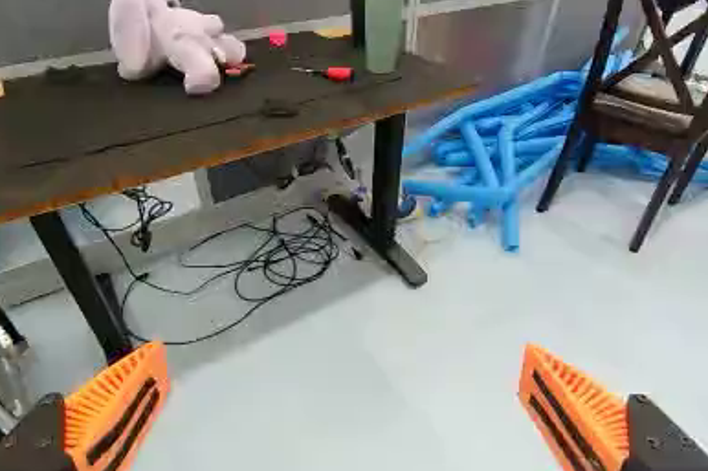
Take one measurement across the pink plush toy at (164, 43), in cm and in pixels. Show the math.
Real size ≈ 22.1 cm
Endpoints: (108, 14), (218, 72)
Size in pixels = sqrt((218 - 108)^2 + (72 - 14)^2) = 124 px
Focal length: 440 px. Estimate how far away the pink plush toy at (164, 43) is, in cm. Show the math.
Depth = focal length * real size / size in pixels = 440 * 22.1 / 124 = 78.4 cm
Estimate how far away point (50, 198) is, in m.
0.606
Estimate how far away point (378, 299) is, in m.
1.384
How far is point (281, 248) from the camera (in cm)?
158.2
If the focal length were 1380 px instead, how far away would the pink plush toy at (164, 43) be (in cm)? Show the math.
Depth = focal length * real size / size in pixels = 1380 * 22.1 / 124 = 246.0 cm
